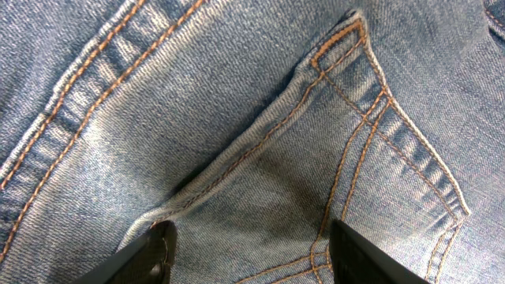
<question>Would a 5 cm advance of the TCP along its approach vector fall short of the jeans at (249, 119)?
A. No
B. Yes</question>
<answer>A.</answer>
<question>In the wrist camera's image, what's the vertical gap between the jeans and the gripper's pointing direction?
A. up by 3.7 cm
B. down by 3.7 cm</question>
<answer>A.</answer>
